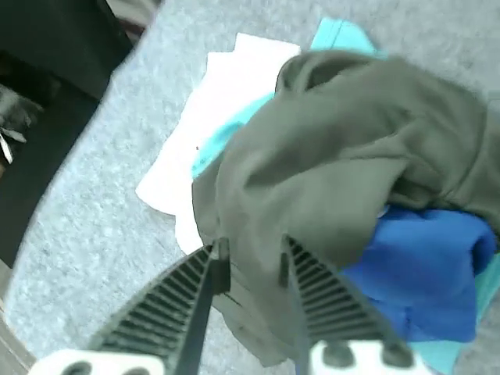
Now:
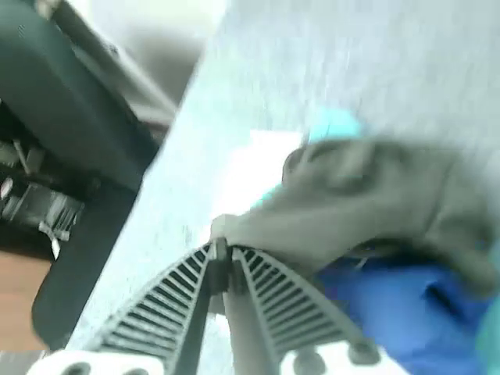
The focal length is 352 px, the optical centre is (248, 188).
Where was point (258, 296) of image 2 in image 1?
on the gripper
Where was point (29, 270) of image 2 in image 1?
out of view
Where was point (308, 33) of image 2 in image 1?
out of view
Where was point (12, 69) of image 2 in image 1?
out of view
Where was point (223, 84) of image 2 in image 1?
out of view
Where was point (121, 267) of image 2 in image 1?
[89, 203]
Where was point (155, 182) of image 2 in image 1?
[133, 99]
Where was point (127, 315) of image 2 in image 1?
on the gripper
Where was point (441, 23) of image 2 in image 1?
out of view
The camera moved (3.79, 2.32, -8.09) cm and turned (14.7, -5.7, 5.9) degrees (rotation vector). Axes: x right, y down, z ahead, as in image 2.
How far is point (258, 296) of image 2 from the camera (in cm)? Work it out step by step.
Match in image 1: it moves with the camera, so can't triangulate
Depth ≈ 9.8 cm
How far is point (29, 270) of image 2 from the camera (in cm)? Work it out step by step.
Match in image 1: out of view, so can't triangulate
Depth ≈ 124.1 cm
